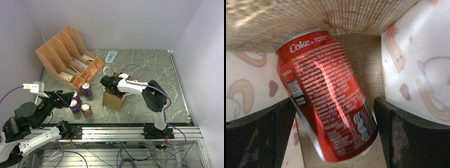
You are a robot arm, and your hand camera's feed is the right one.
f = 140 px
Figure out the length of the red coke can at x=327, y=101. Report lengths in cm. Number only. 10.4
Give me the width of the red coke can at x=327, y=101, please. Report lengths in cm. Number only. 5.6
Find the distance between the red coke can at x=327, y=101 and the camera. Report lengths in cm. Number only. 10.6
